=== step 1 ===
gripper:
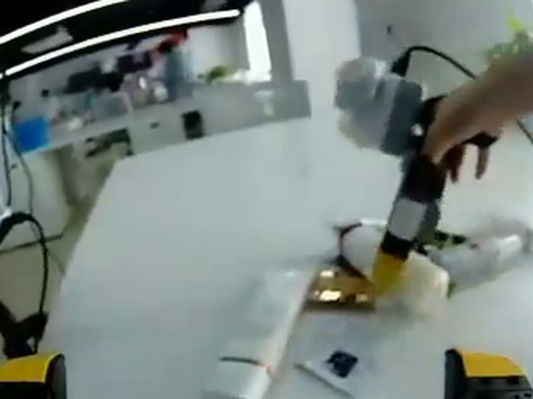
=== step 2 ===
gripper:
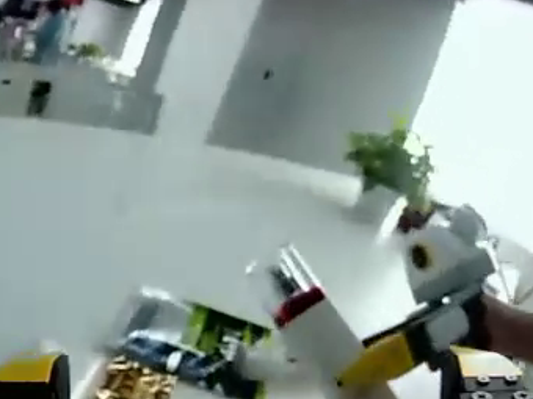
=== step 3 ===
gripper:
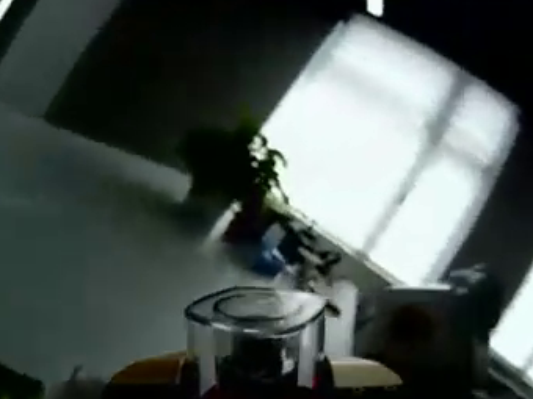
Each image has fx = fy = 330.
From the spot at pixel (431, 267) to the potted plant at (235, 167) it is 176.2cm.
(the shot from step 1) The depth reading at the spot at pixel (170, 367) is 25.4cm.
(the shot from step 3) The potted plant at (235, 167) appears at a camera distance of 99.7cm.
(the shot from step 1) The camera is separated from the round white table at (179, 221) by 52.9cm.
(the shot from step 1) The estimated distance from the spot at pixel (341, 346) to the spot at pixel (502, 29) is 269.7cm.
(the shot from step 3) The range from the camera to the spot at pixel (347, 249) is 222.6cm.
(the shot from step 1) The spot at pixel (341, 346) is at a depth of 25.4cm.
